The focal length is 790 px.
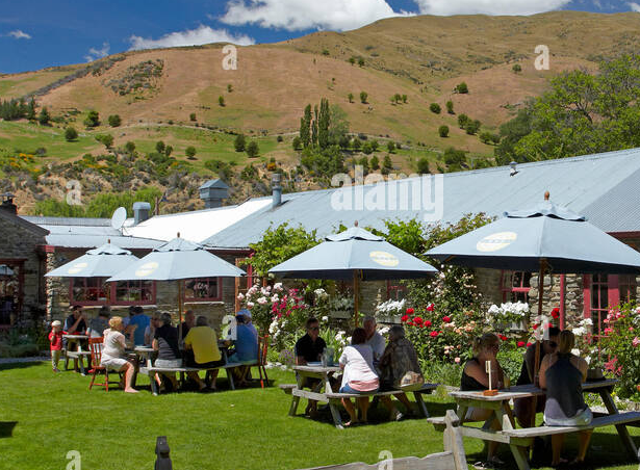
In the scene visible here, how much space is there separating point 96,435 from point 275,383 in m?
5.53

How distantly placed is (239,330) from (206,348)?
0.89 m

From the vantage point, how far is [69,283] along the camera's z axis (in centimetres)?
2551

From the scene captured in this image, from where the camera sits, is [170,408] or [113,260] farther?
[113,260]

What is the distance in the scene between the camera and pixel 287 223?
77.1 ft

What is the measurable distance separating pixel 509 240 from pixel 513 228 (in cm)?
33

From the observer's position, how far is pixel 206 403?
13300 mm

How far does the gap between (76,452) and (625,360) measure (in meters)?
8.56

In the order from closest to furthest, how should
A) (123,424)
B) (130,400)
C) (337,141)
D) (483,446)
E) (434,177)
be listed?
(483,446)
(123,424)
(130,400)
(434,177)
(337,141)

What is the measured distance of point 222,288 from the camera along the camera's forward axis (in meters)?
27.0

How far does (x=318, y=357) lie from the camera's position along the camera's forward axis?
13147mm

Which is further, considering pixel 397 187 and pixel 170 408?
pixel 397 187

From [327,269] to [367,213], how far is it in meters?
11.3

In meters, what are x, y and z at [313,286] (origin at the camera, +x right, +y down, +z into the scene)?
(-0.13, 1.29, 19.85)

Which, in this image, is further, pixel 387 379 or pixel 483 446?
pixel 387 379

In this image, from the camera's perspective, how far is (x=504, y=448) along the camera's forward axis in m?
9.23

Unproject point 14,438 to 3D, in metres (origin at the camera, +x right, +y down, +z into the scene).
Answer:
(-3.95, 2.65, 10.67)

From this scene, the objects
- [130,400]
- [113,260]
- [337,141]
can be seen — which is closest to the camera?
[130,400]

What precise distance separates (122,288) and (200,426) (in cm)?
1617

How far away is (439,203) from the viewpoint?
2109 centimetres

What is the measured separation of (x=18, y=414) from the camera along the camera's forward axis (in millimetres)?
12692

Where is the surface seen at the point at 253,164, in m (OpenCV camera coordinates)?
(-6.08, -6.54, 74.73)

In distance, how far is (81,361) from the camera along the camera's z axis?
62.0ft
